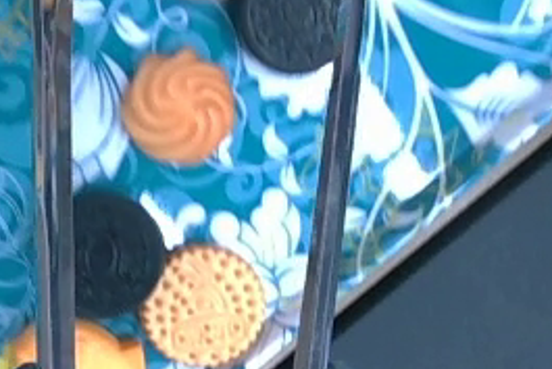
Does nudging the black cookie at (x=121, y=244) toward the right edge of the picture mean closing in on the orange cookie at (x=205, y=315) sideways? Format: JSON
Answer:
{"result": "yes"}
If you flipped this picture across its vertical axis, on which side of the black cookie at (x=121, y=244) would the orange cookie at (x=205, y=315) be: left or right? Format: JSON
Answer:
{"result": "left"}
